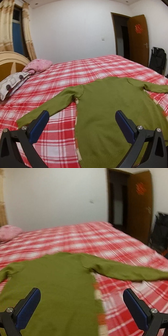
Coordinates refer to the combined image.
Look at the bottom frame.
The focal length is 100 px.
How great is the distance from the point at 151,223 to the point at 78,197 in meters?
1.818

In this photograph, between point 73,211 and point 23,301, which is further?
point 73,211

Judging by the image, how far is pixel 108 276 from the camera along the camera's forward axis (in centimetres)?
37.8

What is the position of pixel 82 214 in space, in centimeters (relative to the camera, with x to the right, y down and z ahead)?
(-3.5, -89.7, 226.8)

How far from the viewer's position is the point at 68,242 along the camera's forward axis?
2.451 feet

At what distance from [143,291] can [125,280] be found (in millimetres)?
95

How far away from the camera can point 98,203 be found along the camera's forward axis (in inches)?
88.45

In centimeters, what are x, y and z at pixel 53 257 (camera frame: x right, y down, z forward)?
(-17.2, 2.8, 54.6)

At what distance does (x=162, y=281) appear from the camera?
0.905 ft

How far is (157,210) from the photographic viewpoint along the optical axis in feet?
5.470

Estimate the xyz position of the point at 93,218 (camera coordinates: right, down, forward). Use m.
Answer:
(0.238, -0.843, 2.369)

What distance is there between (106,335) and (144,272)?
0.944 feet

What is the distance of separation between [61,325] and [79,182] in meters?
2.491

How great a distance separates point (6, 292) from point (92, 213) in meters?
2.378

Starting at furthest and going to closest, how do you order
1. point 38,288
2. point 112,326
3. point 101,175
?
point 101,175
point 38,288
point 112,326

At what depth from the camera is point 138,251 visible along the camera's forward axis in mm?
578

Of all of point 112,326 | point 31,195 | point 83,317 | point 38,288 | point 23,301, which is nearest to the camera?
point 23,301

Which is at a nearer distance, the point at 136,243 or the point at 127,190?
the point at 136,243

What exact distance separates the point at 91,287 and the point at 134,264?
254 mm

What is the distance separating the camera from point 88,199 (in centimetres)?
214.6

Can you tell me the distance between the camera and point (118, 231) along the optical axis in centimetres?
107.2

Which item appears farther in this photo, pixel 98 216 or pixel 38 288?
pixel 98 216

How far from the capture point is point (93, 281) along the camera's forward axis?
350 mm
